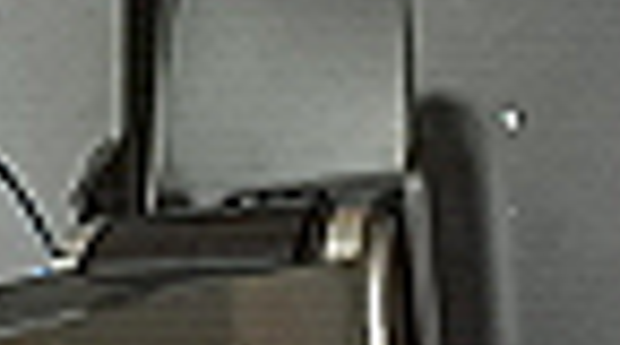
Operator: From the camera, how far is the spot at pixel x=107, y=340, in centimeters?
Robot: 21 cm
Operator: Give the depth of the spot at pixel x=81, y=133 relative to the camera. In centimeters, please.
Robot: 52 cm
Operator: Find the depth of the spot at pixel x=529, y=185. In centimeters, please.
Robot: 39 cm
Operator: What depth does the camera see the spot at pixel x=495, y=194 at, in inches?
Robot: 16 in
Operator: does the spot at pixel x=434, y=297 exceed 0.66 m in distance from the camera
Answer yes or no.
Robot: no
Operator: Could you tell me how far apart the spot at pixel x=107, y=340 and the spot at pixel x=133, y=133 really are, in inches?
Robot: 13 in
